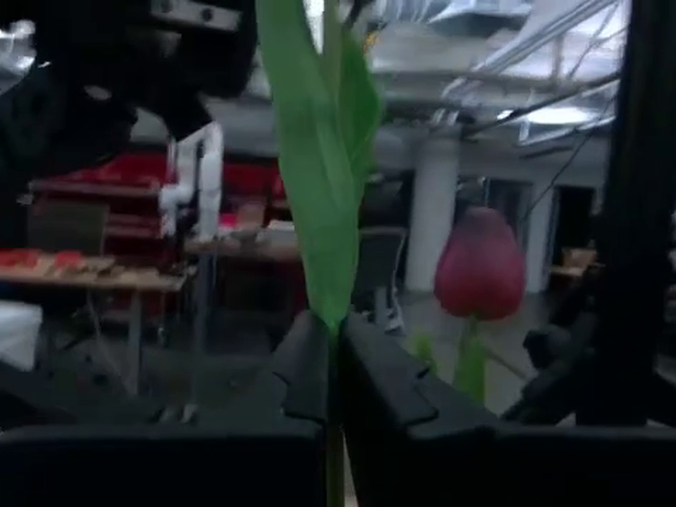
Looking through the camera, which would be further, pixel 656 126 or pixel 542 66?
pixel 542 66

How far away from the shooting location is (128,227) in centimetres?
341.7

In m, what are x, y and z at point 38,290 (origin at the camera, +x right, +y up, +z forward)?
(-1.574, -0.196, 2.252)

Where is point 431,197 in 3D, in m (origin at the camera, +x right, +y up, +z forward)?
(1.039, 0.624, 5.241)

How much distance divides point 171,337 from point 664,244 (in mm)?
3494

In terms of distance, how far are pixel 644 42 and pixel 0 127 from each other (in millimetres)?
428

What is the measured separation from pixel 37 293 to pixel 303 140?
2679 mm

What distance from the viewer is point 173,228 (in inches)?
87.99

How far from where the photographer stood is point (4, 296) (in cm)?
220.6

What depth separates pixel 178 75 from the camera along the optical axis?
227mm

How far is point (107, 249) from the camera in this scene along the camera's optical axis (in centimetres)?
329.6

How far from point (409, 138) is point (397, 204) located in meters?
0.740

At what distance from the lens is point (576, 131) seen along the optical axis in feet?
17.300

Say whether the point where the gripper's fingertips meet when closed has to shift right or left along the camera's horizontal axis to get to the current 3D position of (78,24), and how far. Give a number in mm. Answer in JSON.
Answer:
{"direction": "left", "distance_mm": 119}

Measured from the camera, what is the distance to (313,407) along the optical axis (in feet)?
0.206

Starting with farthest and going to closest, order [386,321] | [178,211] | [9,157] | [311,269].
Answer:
1. [386,321]
2. [178,211]
3. [9,157]
4. [311,269]

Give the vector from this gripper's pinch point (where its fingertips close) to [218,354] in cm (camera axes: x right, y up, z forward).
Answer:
(-74.9, -61.2, 269.0)

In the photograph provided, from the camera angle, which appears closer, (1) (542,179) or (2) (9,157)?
(2) (9,157)

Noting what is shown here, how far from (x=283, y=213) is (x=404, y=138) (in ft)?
6.895

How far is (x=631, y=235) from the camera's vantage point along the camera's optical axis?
31.7cm

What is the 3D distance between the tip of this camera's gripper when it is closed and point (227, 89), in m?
0.164

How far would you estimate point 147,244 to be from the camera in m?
3.412

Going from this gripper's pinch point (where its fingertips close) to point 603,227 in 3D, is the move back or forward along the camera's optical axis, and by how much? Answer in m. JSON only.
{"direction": "forward", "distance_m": 0.219}

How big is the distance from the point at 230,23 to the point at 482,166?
537.2 centimetres

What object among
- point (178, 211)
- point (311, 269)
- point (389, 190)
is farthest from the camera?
point (389, 190)

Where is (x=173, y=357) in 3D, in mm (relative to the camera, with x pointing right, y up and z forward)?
(-1159, -731, 3117)

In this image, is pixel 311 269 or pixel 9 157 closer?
pixel 311 269
